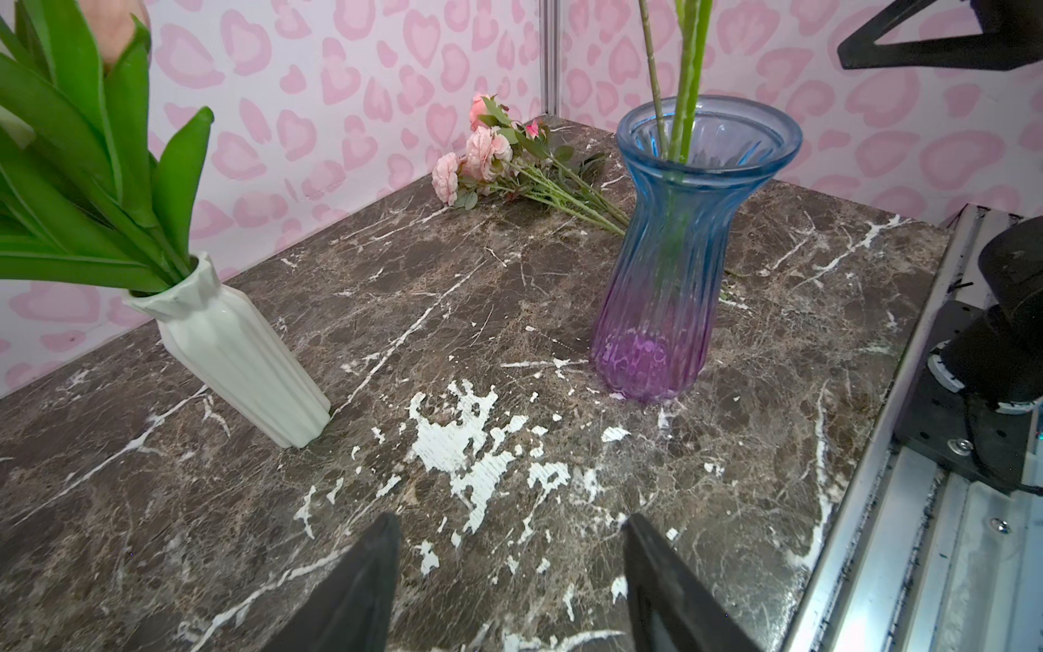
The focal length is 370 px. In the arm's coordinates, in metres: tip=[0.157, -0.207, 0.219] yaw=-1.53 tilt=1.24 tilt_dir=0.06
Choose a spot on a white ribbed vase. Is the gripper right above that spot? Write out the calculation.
White ribbed vase: at (236, 355)
Where the gripper would land: (534, 638)
Gap right in the picture ~ -0.206 m
Gap up in the picture ~ 0.144 m
Picture right, in the arm's axes = (cos(yaw), sin(yaw)) = (cos(-1.53), sin(-1.53)) = (0.041, -0.999)
Picture up, in the arm's axes = (-sin(yaw), cos(yaw)) = (0.999, 0.041)
Move = gap right * picture right + gap up * picture up = -0.206 * (0.041, -0.999) + 0.144 * (0.999, 0.041) = (0.135, 0.212) m
Goal = tip + move = (0.157, -0.207) + (0.135, 0.212) = (0.292, 0.005) m
Distance to move = sqrt(0.135**2 + 0.212**2) = 0.251 m
Lined up (within 0.02 m)? 0.251 >= 0.02, so no
